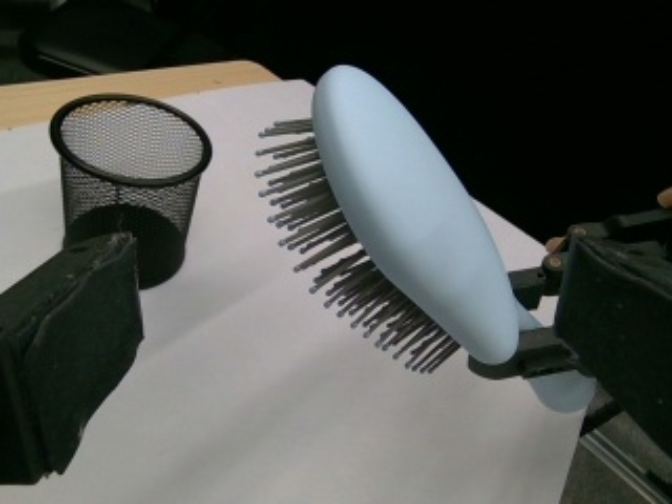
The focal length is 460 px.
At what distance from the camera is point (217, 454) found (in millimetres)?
252

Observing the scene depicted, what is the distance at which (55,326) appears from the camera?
0.218 feet

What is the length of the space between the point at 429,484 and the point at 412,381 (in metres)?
0.073

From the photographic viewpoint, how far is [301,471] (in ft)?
0.863

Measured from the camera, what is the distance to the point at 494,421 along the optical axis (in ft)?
1.119

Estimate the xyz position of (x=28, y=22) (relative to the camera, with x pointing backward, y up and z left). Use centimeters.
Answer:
(-171.2, 89.5, 119.5)

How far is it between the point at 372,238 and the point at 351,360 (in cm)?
23.2

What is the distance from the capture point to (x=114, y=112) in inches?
11.27

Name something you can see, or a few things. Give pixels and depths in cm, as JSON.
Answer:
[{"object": "brush", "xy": [410, 221], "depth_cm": 11.6}]

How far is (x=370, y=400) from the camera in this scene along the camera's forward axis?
315 millimetres

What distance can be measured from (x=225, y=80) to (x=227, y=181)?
0.251 meters

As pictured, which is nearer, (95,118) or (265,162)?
(95,118)

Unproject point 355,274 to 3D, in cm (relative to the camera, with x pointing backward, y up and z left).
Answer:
(-14.7, -0.7, -0.6)

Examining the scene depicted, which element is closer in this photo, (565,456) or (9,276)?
(9,276)

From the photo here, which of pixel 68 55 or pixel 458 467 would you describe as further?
pixel 68 55

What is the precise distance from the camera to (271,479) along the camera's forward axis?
0.253m

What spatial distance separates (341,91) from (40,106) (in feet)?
1.463

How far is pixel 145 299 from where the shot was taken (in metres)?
0.305
